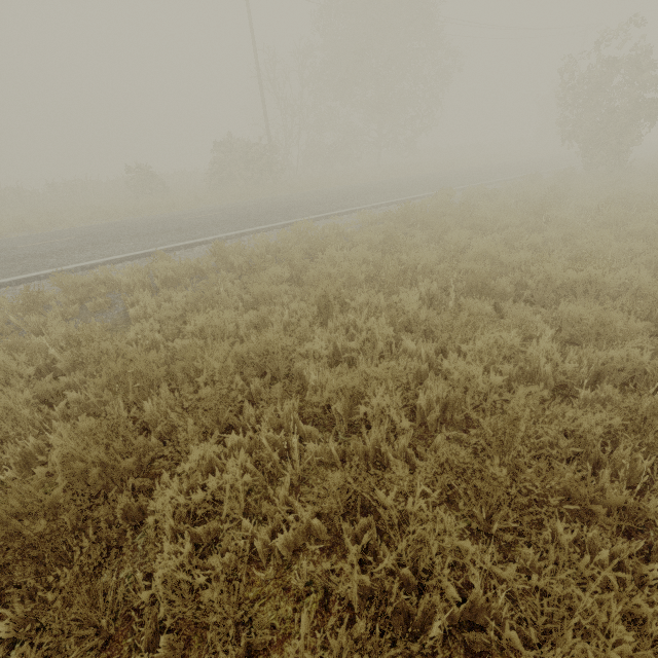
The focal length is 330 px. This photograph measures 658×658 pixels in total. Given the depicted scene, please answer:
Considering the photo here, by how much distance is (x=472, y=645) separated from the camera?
176 cm

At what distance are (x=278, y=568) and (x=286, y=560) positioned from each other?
67mm

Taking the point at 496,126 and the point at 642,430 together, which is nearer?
the point at 642,430

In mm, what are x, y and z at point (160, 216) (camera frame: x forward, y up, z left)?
(13914, 4761, 7109)

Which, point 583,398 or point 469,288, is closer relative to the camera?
point 583,398

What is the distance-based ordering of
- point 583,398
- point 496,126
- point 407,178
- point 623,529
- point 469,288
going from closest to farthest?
1. point 623,529
2. point 583,398
3. point 469,288
4. point 407,178
5. point 496,126

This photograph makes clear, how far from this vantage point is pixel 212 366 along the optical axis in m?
3.43

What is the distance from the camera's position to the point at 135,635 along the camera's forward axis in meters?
1.96

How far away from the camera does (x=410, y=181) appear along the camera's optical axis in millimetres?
18703

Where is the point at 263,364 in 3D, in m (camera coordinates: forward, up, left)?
(4.22, -0.46, 0.84)

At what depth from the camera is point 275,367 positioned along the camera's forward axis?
400 centimetres

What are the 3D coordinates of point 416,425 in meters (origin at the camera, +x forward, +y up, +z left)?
(3.24, -0.95, -0.86)

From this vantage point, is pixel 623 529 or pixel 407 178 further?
pixel 407 178

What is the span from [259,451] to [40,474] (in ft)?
5.31

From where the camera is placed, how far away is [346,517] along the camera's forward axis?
250 centimetres

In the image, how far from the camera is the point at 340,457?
2.96m

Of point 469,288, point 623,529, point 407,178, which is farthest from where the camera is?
point 407,178

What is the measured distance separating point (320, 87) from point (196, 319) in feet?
98.6

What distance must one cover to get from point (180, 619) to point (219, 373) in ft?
6.61

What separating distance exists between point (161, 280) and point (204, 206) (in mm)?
13130

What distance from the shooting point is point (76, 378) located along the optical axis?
401cm
